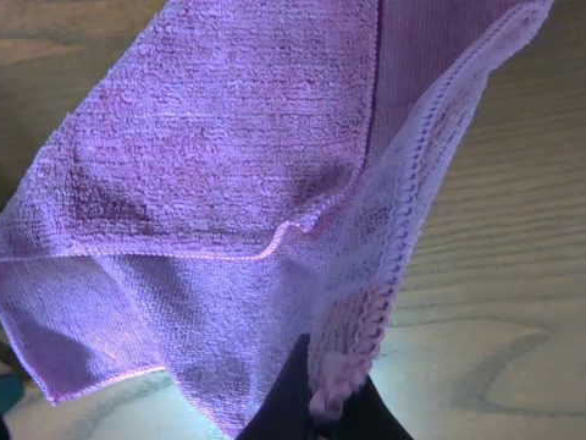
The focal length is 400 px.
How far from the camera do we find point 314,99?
185 millimetres

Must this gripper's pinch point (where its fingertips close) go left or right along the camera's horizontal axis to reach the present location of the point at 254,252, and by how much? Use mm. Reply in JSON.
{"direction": "left", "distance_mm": 24}

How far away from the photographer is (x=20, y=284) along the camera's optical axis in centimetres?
20.9

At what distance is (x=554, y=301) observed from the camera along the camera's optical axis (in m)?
0.19

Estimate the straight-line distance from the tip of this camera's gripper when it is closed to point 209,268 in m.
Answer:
0.12

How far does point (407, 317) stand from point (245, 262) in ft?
0.29

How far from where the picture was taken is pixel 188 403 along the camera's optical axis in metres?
0.23

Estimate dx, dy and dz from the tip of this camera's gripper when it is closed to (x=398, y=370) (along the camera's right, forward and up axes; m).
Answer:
(0.052, 0.116, -0.047)

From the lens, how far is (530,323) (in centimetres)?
19.7

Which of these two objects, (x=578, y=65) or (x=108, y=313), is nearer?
(x=578, y=65)

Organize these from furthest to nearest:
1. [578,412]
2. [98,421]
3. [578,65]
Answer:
[98,421], [578,412], [578,65]

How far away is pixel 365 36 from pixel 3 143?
7.61 inches

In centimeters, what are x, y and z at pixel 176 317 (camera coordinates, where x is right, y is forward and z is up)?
(-5.9, 20.5, -4.9)

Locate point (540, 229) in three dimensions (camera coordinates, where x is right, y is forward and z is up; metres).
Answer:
(0.123, 0.188, -0.005)

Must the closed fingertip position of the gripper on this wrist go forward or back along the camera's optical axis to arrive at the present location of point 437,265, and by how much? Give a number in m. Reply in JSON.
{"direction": "forward", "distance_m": 0.103}

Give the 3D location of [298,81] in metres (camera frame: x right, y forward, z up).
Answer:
(0.003, 0.184, 0.064)

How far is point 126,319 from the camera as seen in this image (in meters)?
0.22

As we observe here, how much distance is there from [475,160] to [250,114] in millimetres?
110

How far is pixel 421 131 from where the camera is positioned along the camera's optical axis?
0.10 metres

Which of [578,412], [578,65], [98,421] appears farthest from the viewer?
[98,421]

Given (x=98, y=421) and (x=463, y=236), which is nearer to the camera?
(x=463, y=236)

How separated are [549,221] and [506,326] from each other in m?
0.06

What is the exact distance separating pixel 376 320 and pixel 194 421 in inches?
7.60

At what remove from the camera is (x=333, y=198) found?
0.19 metres

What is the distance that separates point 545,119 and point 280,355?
6.71 inches

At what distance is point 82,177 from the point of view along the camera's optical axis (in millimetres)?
195
